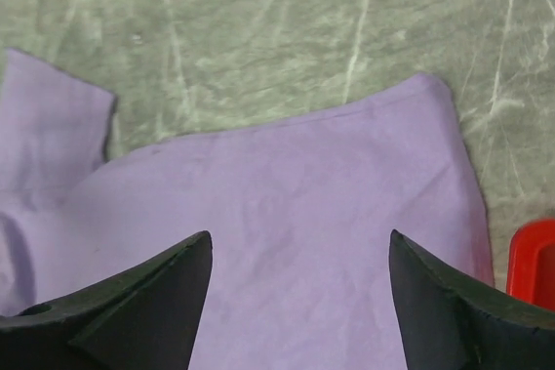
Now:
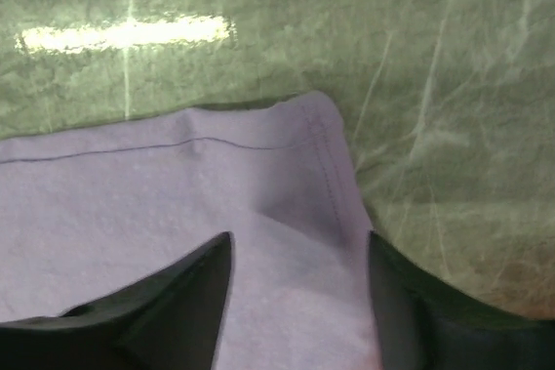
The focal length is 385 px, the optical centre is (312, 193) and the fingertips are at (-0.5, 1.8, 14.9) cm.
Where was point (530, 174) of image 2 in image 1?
out of view
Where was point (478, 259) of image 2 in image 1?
[542, 181]
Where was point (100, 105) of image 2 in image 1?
[334, 94]
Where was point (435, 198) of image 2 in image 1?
[507, 139]
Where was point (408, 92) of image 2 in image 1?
[486, 79]
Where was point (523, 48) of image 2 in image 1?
[547, 53]
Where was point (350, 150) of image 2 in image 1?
[456, 111]
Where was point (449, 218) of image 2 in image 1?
[518, 151]
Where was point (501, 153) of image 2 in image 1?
[545, 110]
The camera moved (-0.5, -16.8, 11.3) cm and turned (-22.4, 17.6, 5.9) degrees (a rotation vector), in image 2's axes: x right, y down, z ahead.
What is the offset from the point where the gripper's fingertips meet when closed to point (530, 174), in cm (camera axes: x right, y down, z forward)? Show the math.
Same point in image 1: out of view, so can't triangulate
Estimated depth ≈ 16.1 cm
Right of the camera = (x - centre x) * depth / focal length = (530 - 312) * 16.1 / 385 = 9.1 cm
Down from the camera = (y - centre y) * depth / focal length = (174 - 193) * 16.1 / 385 = -0.8 cm
Offset = (right, down, depth) - fingertips = (9.1, -0.8, 16.1) - (-0.5, 1.8, 14.9) = (9.6, -2.6, 1.2) cm
Would closing now pinch that exact spot? no
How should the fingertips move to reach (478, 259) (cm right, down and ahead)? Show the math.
Same point in image 1: (542, 181)
Lens distortion: small
Corrected for the turn = (542, 181) rotated by (22.4, -17.6, -5.9) degrees = (406, 13)
Disparity in y = 13 - 259 = -246 px
Pixels from centre = 13 - 193 = -180 px
Depth = (focal length * move down - pixels from centre * move ahead) / disparity = (385 * (-16.8) - (-180) * 11.3) / (-246) = (-6468 - (-2034)) / (-246) = -4434 / (-246) = 18.0 cm
Right of the camera = (x - centre x) * depth / focal length = (478 - 312) * 18.0 / 385 = 7.8 cm
Down from the camera = (y - centre y) * depth / focal length = (259 - 193) * 18.0 / 385 = 3.1 cm
Offset = (right, down, depth) - fingertips = (7.8, 3.1, 18.0) - (-0.5, 1.8, 14.9) = (8.3, 1.3, 3.1) cm
Would closing now pinch that exact spot? no
